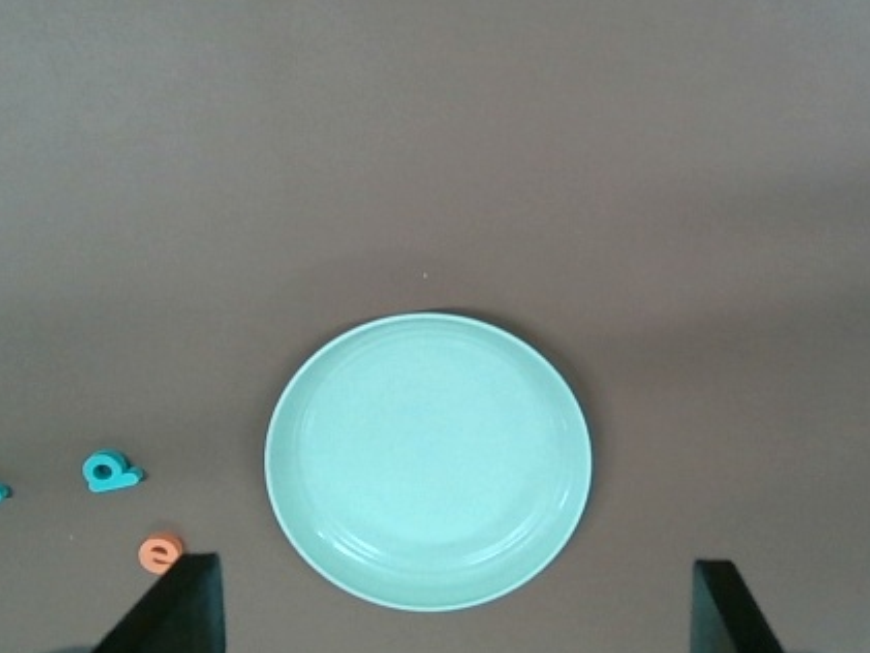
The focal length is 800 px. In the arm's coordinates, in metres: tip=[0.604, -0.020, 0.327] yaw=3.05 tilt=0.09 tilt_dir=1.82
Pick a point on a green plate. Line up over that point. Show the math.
Green plate: pixel (424, 457)
Where the gripper would land: (476, 275)
Offset right in the picture ~ -0.036 m
Offset up in the picture ~ -0.118 m
Picture right, in the arm's axes = (cos(yaw), sin(yaw)) = (cos(3.05), sin(3.05)) = (-0.996, 0.091)
Picture up, in the arm's axes = (-sin(yaw), cos(yaw)) = (-0.091, -0.996)
Move = offset right * picture right + offset up * picture up = -0.036 * (-0.996, 0.091) + (-0.118) * (-0.091, -0.996) = (0.047, 0.114) m
Target = tip + move = (0.604, -0.020) + (0.047, 0.114) = (0.651, 0.094) m
Distance to move = sqrt(0.047**2 + 0.114**2) = 0.123 m
Lined up before the move (within 0.02 m)? 0.123 >= 0.02, so no
